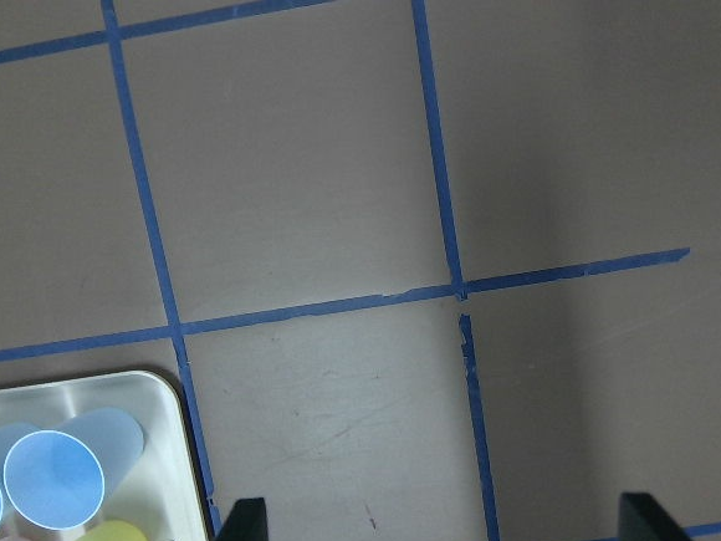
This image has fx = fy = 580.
whats the distance gripper tips -> the cup near (61, 473)
No need to be exact.

0.43 m.

